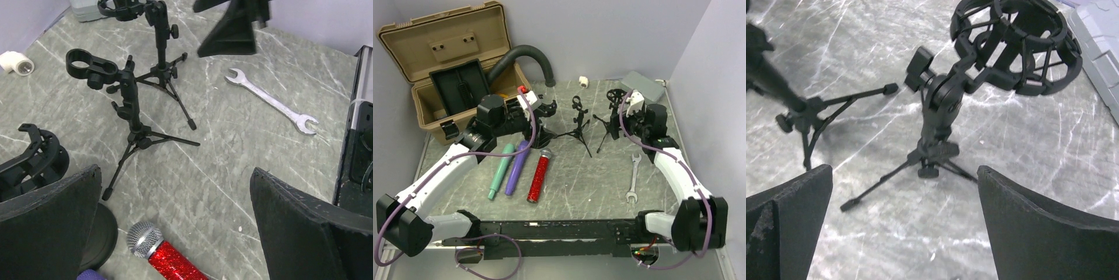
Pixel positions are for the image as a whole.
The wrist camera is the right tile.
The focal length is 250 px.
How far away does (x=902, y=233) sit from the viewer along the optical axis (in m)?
0.296

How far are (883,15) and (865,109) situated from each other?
0.509 ft

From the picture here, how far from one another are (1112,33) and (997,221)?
0.357 metres

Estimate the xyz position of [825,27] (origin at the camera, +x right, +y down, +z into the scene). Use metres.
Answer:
(-0.159, -0.166, 0.360)

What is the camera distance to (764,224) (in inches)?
3.12

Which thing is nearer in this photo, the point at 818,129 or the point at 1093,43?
the point at 818,129

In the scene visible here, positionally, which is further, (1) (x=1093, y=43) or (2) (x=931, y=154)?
(1) (x=1093, y=43)

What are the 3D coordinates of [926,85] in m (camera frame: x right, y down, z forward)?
(-0.004, -0.030, 0.141)

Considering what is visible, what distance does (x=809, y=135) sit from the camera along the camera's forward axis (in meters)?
0.311

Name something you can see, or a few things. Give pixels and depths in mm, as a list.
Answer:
- shock-mount tripod [935,116]: 151 mm

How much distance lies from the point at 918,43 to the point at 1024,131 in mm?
193

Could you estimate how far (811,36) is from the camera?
354mm

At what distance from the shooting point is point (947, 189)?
316mm

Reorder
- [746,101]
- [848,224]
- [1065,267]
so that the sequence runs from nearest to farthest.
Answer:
1. [1065,267]
2. [848,224]
3. [746,101]

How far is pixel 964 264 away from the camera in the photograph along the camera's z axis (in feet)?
0.968

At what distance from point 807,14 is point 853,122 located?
190 mm

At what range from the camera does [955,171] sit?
0.320 m

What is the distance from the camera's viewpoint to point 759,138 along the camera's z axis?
0.307 meters
